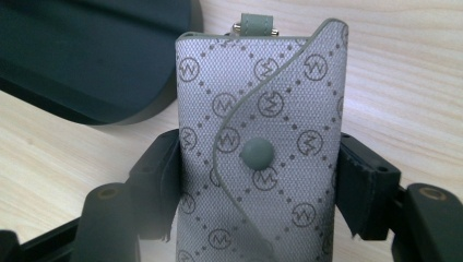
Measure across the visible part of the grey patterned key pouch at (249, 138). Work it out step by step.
True size ≈ 5.4 cm
Endpoints: (180, 138), (340, 138)
Apparent size = 340 - 180 = 160 px
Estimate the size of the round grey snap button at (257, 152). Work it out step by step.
True size ≈ 1.0 cm
Endpoints: (251, 167), (265, 138)
Apparent size = √((265 - 251)² + (167 - 138)²) = 32 px
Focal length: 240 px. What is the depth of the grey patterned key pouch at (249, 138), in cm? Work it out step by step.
Distance = focal length · true size / apparent size = 240 · 5.4 / 160 = 8.1 cm
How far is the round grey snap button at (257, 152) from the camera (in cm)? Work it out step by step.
Distance = focal length · true size / apparent size = 240 · 1.0 / 32 = 7.5 cm
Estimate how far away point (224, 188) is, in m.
0.08
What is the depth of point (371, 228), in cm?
7.0
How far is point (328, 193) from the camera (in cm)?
8.0
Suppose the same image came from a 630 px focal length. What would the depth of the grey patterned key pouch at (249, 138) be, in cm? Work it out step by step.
Distance = focal length · true size / apparent size = 630 · 5.4 / 160 = 21.3 cm
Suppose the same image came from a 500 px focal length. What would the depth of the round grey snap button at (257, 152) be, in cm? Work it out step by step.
Distance = focal length · true size / apparent size = 500 · 1.0 / 32 = 15.6 cm
